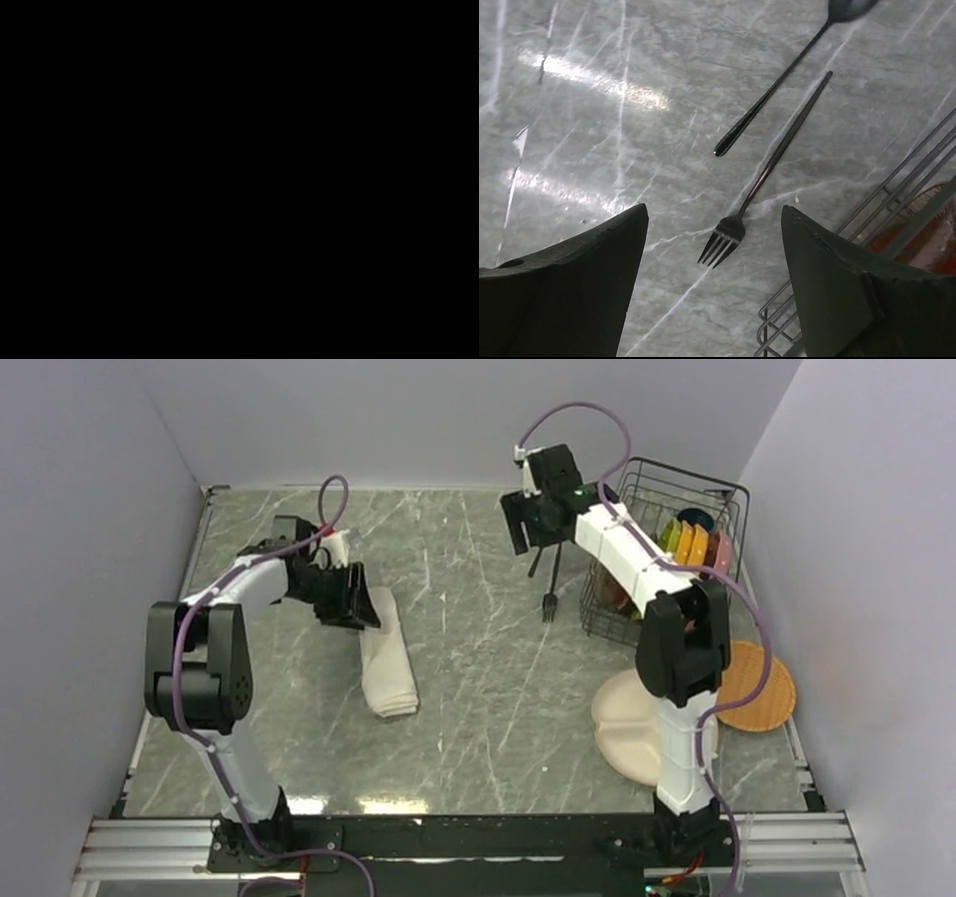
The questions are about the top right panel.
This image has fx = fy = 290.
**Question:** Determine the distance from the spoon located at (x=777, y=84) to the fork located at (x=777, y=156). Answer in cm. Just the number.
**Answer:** 6.5

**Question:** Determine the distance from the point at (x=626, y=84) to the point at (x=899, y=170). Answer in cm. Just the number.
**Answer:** 27.0

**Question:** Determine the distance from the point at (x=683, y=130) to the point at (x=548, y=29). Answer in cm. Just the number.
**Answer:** 14.2

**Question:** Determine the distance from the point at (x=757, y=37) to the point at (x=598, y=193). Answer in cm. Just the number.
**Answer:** 20.3

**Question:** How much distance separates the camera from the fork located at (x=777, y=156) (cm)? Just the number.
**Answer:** 27.3

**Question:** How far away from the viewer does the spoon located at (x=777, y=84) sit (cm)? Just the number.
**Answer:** 26.4

